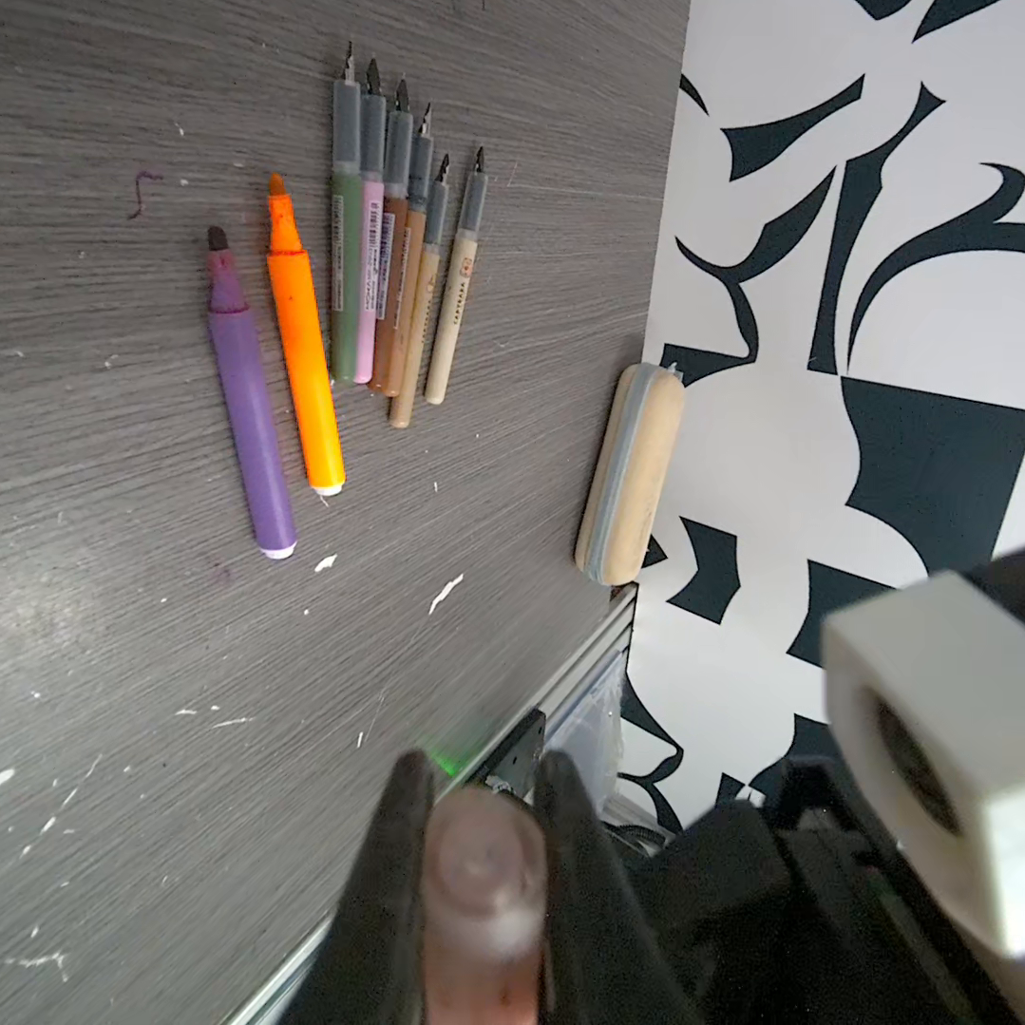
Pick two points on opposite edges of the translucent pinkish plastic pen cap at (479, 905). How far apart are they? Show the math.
Physical size ≈ 1.3 cm
Endpoints: (422, 905), (545, 905)
Apparent size = 545 - 422 = 123 px
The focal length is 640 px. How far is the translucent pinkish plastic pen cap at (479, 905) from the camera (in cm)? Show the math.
Distance = focal length × physical size / apparent size = 640 × 1.3 / 123 = 6.8 cm
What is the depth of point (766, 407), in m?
0.60
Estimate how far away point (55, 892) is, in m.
0.23
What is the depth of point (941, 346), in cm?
51.2
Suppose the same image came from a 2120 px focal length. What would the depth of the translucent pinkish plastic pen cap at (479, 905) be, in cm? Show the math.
Distance = focal length × physical size / apparent size = 2120 × 1.3 / 123 = 22.4 cm
